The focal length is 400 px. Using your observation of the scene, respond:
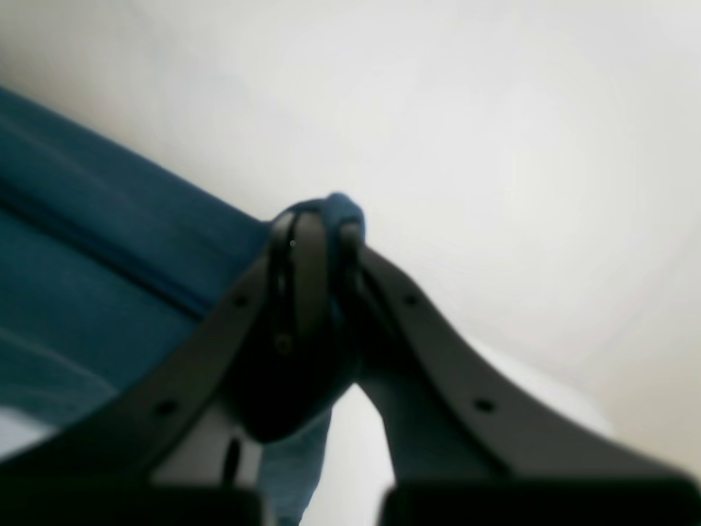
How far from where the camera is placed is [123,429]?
53 mm

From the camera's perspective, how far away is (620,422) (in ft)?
2.525

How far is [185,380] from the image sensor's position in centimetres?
6.3

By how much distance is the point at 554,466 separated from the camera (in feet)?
0.162

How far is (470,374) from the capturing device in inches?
2.61

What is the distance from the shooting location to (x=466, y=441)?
0.179 ft

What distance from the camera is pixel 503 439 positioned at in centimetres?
5.3

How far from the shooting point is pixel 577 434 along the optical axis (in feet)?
0.180

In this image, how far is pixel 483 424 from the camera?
2.20 inches
